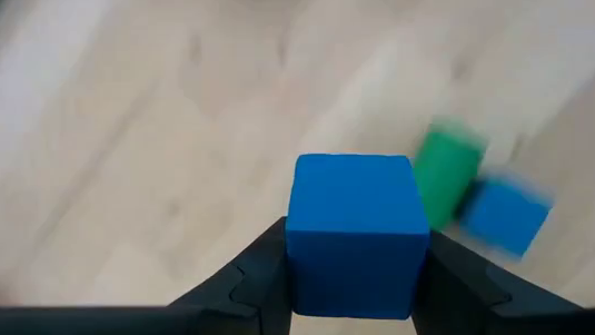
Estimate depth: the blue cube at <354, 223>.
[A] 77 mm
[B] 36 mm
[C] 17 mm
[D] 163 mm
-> [A] 77 mm
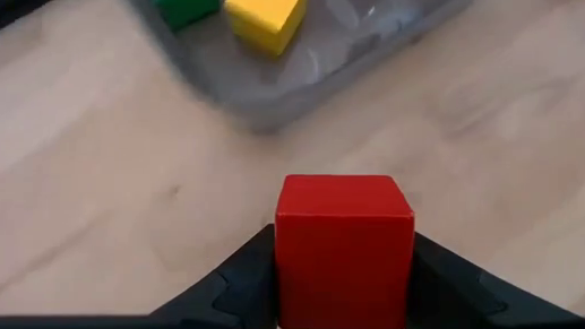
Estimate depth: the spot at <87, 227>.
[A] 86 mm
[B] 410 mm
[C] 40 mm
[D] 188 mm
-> [D] 188 mm
